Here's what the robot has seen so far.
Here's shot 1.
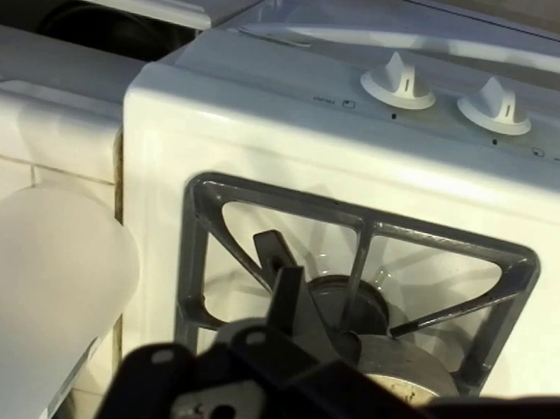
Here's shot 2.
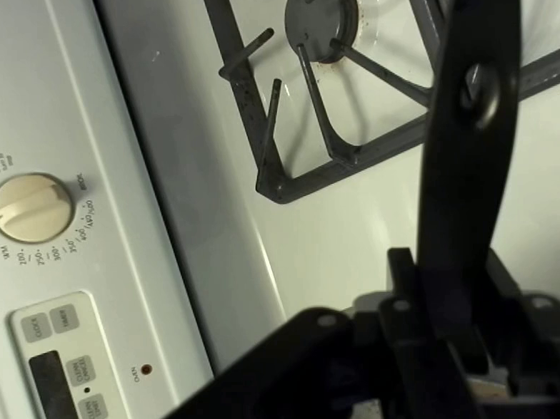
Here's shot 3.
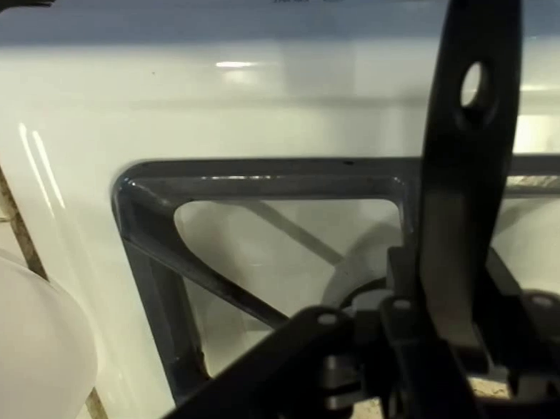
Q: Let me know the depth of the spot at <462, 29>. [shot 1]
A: Close to 75.1 centimetres.
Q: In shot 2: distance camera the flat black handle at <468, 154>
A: It's about 12.0 centimetres away.
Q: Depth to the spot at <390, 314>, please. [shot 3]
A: 12.0 centimetres.
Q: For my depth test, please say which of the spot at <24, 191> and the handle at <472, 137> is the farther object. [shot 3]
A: That would be the spot at <24, 191>.
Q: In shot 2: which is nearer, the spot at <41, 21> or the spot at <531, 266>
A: The nearer one is the spot at <531, 266>.
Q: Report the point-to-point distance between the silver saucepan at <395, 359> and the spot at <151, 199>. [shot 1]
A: I'd say 20.8 centimetres.
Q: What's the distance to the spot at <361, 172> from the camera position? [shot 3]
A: 21.2 centimetres or so.
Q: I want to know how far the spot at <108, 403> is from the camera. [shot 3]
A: Its depth is about 31.8 centimetres.
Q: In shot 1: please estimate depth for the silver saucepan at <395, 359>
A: I'd say 35.6 centimetres.
